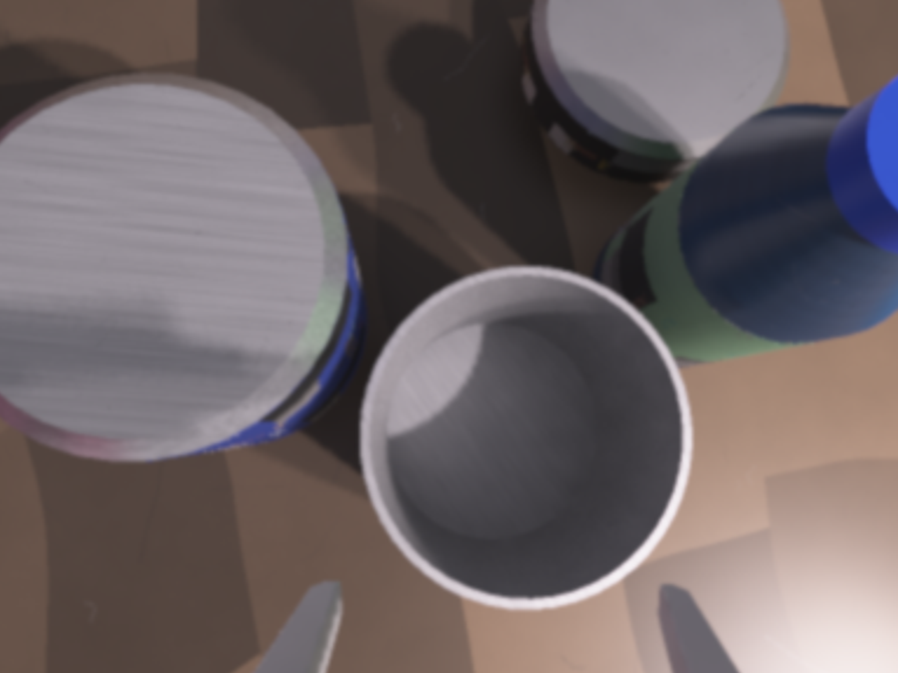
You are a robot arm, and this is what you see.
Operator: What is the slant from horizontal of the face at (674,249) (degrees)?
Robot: 90 degrees
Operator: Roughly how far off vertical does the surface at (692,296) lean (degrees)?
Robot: 0 degrees
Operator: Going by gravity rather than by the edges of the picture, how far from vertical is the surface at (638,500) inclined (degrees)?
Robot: 2 degrees
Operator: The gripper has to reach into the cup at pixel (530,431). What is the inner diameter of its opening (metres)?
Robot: 0.071 meters
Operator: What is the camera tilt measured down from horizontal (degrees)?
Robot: 83 degrees
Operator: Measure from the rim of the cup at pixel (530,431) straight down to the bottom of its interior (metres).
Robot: 0.074 meters
